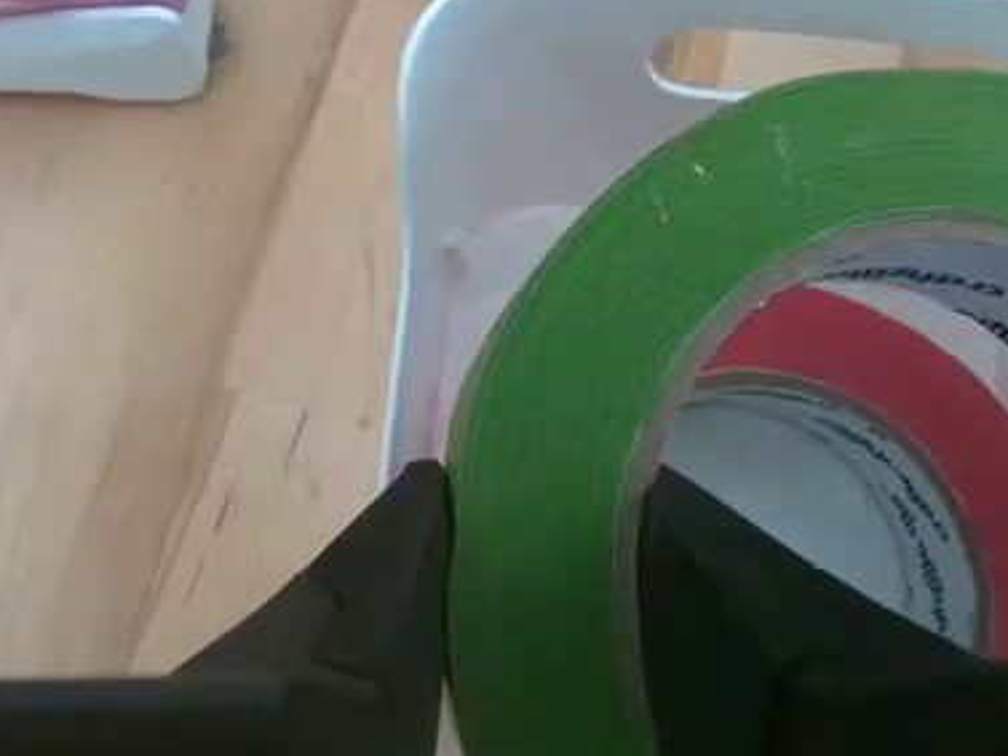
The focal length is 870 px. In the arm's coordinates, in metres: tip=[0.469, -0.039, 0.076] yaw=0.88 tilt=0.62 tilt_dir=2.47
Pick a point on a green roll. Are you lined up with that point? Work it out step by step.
Green roll: at (546, 447)
Spot straight below the gripper: (537, 497)
Error right in the image ≈ 0.000 m
Error up in the image ≈ 0.004 m
Image right, in the arm's axes = (cos(yaw), sin(yaw)) = (cos(0.88), sin(0.88)) = (0.637, 0.771)
Image up, in the arm's axes = (-sin(yaw), cos(yaw)) = (-0.771, 0.637)
Move = error right × image right + error up × image up = 0.000 × (0.637, 0.771) + 0.004 × (-0.771, 0.637) = (-0.003, 0.003) m
Target = tip + move = (0.469, -0.039) + (-0.003, 0.003) = (0.466, -0.036) m
Distance to move = √((-0.003)² + 0.003²) = 0.004 m
Lined up (within 0.02 m)? 0.004 < 0.02, so yes
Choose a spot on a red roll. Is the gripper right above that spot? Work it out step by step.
Red roll: at (942, 442)
Spot straight below the gripper: (537, 497)
Error right in the image ≈ 0.069 m
Error up in the image ≈ 0.011 m
Image right, in the arm's axes = (cos(yaw), sin(yaw)) = (cos(0.88), sin(0.88)) = (0.637, 0.771)
Image up, in the arm's axes = (-sin(yaw), cos(yaw)) = (-0.771, 0.637)
Move = error right × image right + error up × image up = 0.069 × (0.637, 0.771) + 0.011 × (-0.771, 0.637) = (0.035, 0.060) m
Target = tip + move = (0.469, -0.039) + (0.035, 0.060) = (0.504, 0.021) m
Distance to move = √(0.035² + 0.060²) = 0.069 m
Lined up (within 0.02 m)? 0.069 ≥ 0.02, so no
